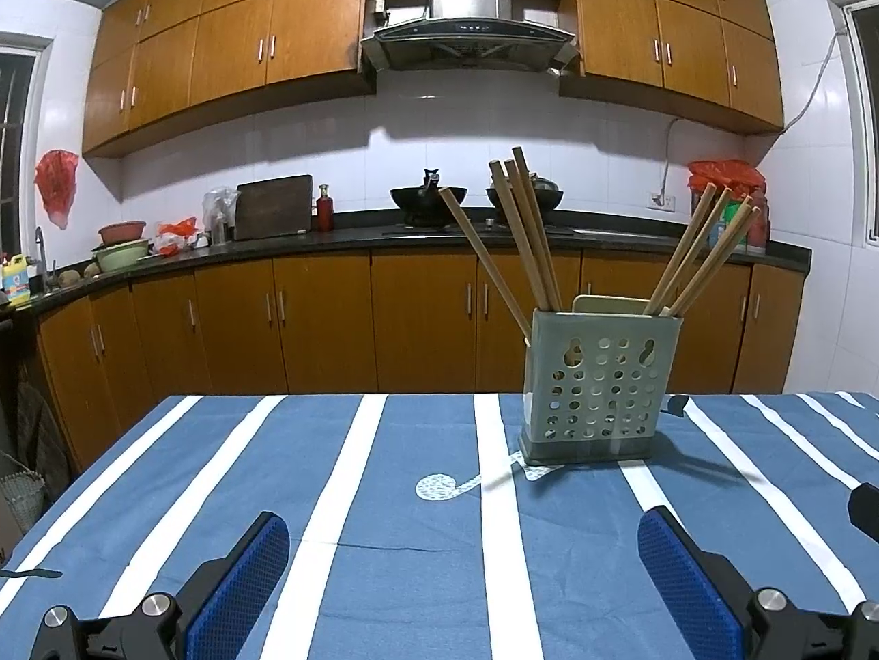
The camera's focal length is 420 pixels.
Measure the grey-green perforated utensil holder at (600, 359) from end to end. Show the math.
True size ≈ 15.6 cm
Edge pixels: (594, 461), (607, 297)
Size in the image = sqrt((607 - 594)^2 + (461 - 297)^2) = 165 px
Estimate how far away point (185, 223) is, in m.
1.76
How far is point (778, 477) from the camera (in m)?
0.34
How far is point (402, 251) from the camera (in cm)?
142.2
